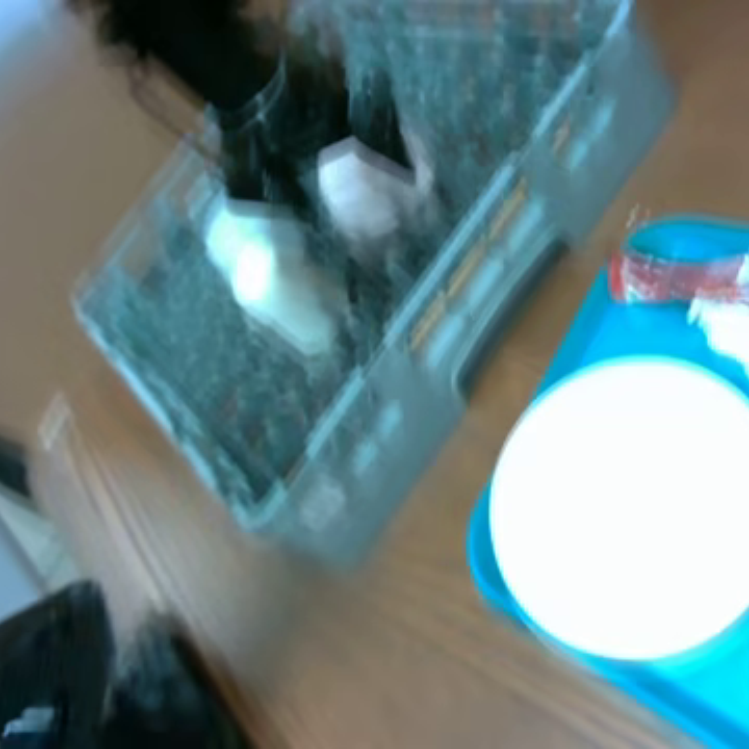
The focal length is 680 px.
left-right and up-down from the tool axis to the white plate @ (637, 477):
5.2 in right, 6.8 in down.
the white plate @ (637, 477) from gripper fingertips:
14.6 in.
